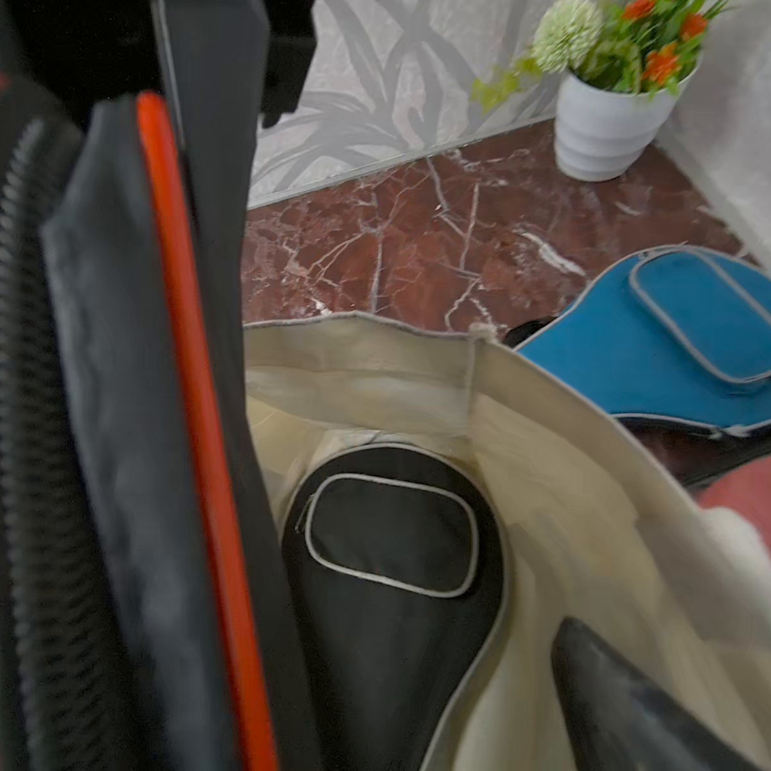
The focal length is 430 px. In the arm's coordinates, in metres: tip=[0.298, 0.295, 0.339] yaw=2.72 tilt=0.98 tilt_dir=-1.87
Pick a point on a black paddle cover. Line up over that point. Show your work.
Black paddle cover: pixel (394, 536)
Spot straight below the gripper: (393, 644)
Offset right in the picture ≈ 0.005 m
Offset up in the picture ≈ 0.076 m
Picture right, in the arm's axes = (cos(yaw), sin(yaw)) = (cos(2.72), sin(2.72)) = (-0.912, 0.409)
Picture up, in the arm's axes = (-sin(yaw), cos(yaw)) = (-0.409, -0.912)
Move = offset right × picture right + offset up × picture up = 0.005 × (-0.912, 0.409) + 0.076 × (-0.409, -0.912) = (-0.036, -0.067) m
Goal = tip + move = (0.298, 0.295) + (-0.036, -0.067) = (0.262, 0.228) m
Length of the move = √((-0.036)² + (-0.067)²) = 0.076 m
Lined up already (within 0.02 m)? 0.076 ≥ 0.02, so no
